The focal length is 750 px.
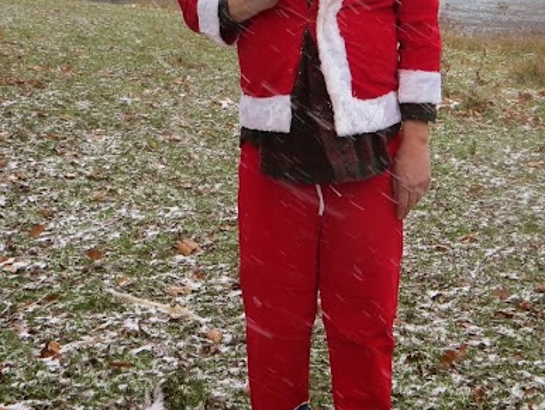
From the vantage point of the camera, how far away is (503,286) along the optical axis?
4.63 m

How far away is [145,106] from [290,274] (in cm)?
639

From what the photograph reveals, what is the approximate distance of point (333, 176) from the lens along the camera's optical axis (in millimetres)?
2446

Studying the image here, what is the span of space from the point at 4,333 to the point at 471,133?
5613mm

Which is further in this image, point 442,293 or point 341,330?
point 442,293

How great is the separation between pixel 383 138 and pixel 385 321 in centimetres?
63

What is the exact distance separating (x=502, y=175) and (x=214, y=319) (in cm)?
360

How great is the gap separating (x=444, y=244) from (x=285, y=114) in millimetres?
3130

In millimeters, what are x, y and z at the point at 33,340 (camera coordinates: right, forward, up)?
(-1174, 4003, -655)

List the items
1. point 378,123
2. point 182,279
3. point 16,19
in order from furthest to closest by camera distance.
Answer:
point 16,19 > point 182,279 > point 378,123

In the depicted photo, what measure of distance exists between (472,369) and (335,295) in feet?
4.78

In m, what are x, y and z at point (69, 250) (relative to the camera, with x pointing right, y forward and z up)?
(-1.29, 5.08, -0.27)

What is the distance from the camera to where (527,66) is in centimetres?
1177

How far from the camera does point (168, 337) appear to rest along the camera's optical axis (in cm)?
406

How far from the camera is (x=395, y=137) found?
2596 millimetres

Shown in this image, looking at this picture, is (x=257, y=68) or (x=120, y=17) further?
(x=120, y=17)

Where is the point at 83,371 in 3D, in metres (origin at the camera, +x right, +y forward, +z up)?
(-0.86, 3.75, -0.76)

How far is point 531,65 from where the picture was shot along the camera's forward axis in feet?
38.7

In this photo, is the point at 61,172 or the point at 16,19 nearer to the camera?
the point at 61,172

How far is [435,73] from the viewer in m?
2.53

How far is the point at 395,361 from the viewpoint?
12.6 ft

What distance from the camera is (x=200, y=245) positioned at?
5.23 metres

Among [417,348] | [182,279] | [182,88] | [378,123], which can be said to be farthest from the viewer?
[182,88]
